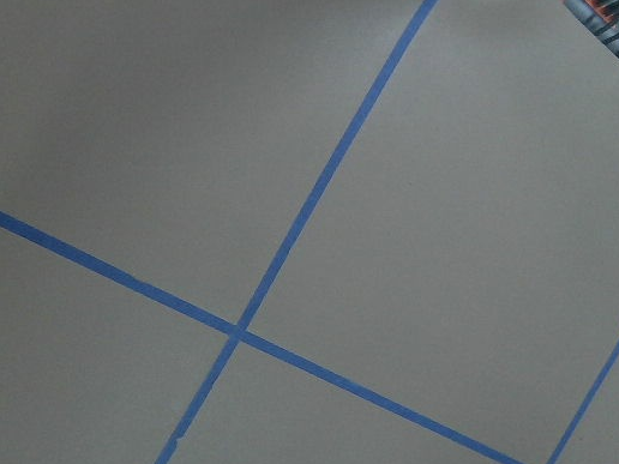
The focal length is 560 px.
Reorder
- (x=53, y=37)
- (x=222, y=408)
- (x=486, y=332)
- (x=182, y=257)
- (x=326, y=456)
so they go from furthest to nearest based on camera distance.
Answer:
1. (x=486, y=332)
2. (x=326, y=456)
3. (x=222, y=408)
4. (x=182, y=257)
5. (x=53, y=37)

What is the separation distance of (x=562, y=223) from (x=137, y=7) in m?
0.440

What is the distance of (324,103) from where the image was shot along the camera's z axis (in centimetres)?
45.6

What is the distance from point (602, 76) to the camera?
1.791ft

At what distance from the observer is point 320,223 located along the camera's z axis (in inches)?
18.77

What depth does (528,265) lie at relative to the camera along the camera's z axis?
0.561 meters

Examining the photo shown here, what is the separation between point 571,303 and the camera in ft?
1.935

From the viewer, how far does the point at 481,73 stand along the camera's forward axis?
500 millimetres

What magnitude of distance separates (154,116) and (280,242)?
0.471 feet

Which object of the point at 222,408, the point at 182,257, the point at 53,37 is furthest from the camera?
the point at 222,408

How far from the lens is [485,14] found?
489 millimetres

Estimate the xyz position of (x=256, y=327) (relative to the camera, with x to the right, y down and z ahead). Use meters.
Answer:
(-0.045, 0.081, 0.475)

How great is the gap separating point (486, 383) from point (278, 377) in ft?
0.723

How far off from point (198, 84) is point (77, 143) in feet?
0.326

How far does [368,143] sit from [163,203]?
0.179m

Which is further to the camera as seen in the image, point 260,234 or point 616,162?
point 616,162

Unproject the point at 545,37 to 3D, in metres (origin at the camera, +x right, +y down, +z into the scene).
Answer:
(0.216, -0.179, 0.515)

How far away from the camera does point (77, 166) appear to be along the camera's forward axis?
1.317ft

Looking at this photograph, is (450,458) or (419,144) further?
(450,458)

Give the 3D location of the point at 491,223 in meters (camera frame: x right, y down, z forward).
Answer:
(0.172, -0.008, 0.536)

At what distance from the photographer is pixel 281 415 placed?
19.67 inches

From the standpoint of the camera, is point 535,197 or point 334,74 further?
point 535,197

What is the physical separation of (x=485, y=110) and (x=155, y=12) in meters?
0.297
